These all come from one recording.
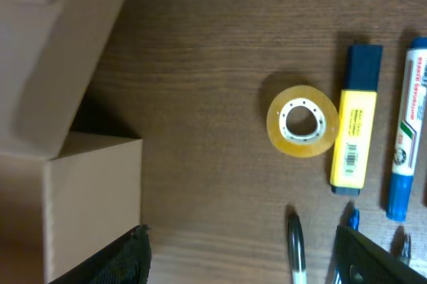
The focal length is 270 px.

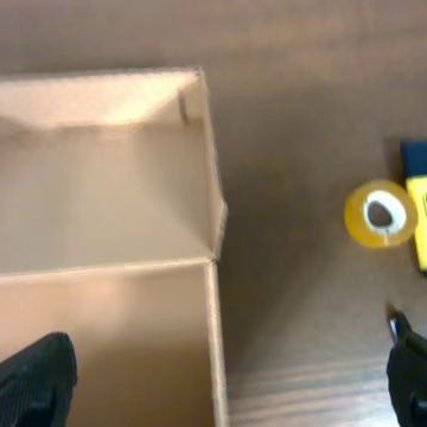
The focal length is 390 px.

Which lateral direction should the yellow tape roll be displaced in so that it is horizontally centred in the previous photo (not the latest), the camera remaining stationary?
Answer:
left
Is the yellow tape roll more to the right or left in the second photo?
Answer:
right
